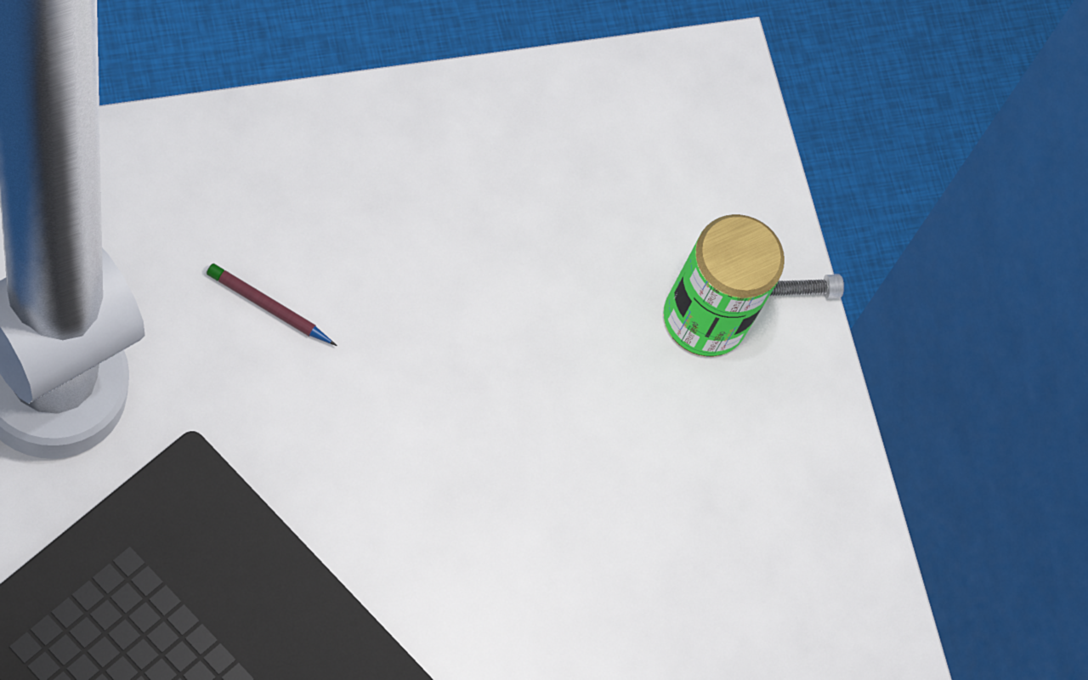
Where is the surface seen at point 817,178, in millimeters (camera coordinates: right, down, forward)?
(305, -181, 3453)

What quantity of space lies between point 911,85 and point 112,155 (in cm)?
142.0

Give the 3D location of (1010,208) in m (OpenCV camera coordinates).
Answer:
(0.422, -0.119, 2.801)

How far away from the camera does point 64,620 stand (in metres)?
2.161

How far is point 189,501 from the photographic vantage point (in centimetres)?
221.2

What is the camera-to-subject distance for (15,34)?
1746 mm

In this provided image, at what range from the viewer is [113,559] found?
2185 mm

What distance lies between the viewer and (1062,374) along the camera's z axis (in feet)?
9.004

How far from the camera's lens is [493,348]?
2.311 meters

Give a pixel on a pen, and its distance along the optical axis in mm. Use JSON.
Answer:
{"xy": [267, 303], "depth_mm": 2283}

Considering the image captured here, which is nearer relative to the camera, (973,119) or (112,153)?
(112,153)

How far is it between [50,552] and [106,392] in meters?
0.121

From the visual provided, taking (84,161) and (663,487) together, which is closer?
(84,161)

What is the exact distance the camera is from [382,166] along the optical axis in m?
2.353

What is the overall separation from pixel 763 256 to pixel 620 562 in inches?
9.70

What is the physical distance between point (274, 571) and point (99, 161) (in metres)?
0.401

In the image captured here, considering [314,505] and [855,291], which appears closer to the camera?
[314,505]

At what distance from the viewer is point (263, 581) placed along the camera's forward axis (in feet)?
7.212

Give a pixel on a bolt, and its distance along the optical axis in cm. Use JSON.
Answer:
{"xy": [812, 286], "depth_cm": 236.1}
